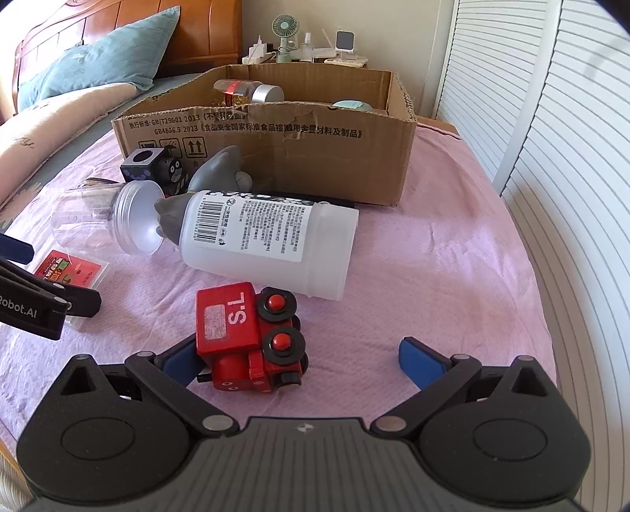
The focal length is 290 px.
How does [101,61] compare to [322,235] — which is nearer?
[322,235]

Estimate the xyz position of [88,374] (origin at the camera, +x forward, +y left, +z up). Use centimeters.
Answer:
(6.6, 6.5, -3.1)

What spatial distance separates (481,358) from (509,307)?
50 millimetres

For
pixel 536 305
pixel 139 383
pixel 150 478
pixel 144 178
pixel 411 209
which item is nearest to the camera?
pixel 150 478

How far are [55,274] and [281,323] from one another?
0.184m

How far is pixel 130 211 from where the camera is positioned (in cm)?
15.7

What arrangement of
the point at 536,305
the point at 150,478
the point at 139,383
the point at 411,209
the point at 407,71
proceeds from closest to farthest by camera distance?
the point at 150,478 → the point at 139,383 → the point at 536,305 → the point at 411,209 → the point at 407,71

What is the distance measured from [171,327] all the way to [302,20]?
1.294 meters

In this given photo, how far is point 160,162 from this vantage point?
0.196 meters

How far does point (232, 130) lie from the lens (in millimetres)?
190

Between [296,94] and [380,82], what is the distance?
122 mm

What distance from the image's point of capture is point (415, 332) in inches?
6.14

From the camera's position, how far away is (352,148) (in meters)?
0.186

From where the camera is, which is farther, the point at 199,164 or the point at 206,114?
the point at 199,164

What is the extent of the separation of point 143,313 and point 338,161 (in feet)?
0.538

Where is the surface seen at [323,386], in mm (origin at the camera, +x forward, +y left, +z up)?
(136, -9, -57)

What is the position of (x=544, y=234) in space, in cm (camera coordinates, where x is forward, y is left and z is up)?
(36.5, -40.0, 6.0)

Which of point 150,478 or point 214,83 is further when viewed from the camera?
point 214,83

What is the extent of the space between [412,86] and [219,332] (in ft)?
4.441

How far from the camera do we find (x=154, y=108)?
23.8 centimetres

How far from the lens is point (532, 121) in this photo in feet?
1.225

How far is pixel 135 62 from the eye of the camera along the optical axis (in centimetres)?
70.7

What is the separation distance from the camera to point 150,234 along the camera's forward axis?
180mm
